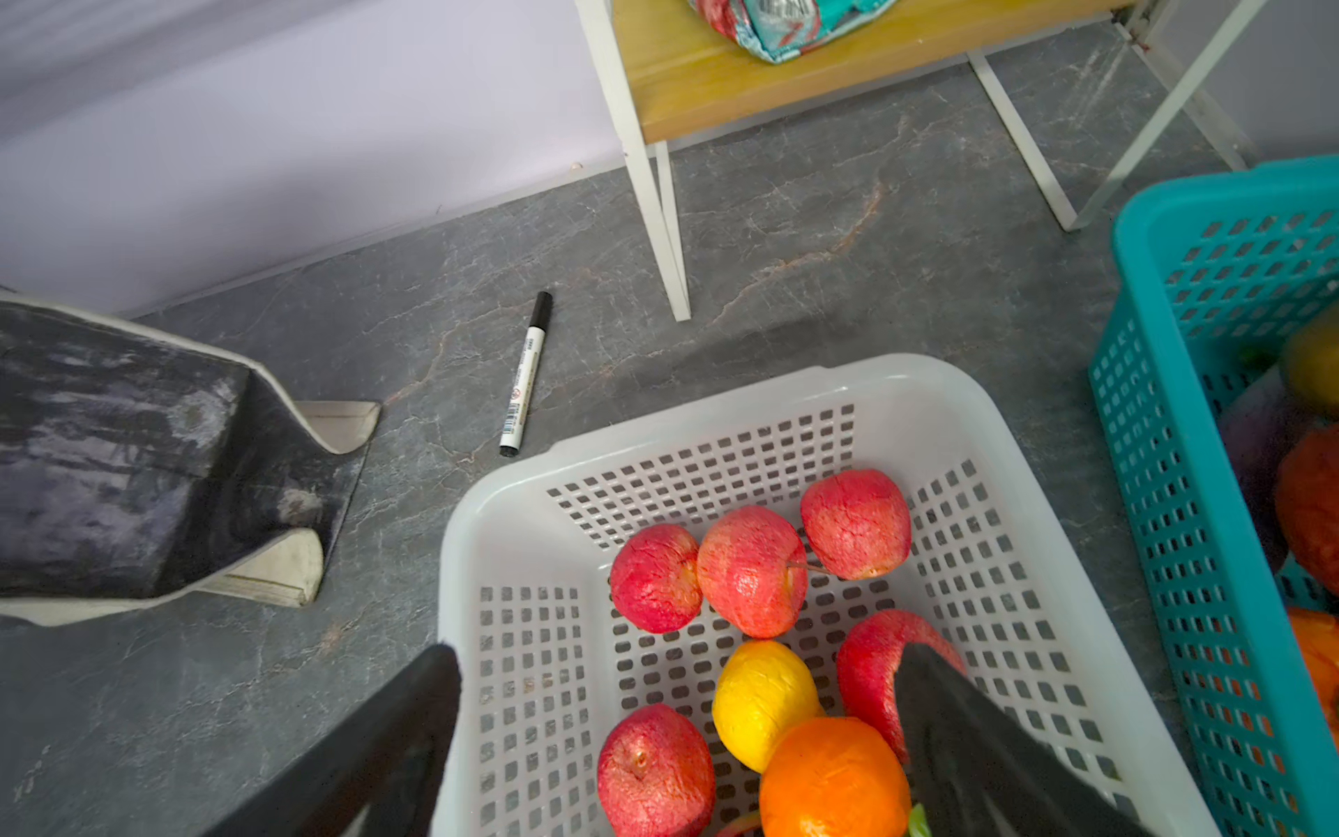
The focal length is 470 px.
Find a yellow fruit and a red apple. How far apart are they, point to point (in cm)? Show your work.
Yellow fruit: pixel (764, 702), depth ≈ 21.7 cm
Red apple: pixel (657, 777), depth ≈ 21.6 cm
Gap across the image ≈ 5.9 cm
Depth gap = 21.7 − 21.6 = 0.1 cm
Distance = √(gap across the image² + depth gap²) = √(5.9² + 0.1²) = 5.9 cm
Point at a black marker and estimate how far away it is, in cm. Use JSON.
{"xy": [513, 425], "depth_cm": 36.3}
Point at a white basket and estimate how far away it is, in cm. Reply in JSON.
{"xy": [560, 667], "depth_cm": 26.3}
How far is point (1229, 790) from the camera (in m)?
0.200
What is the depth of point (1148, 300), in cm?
20.1
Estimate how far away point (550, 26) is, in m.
0.387
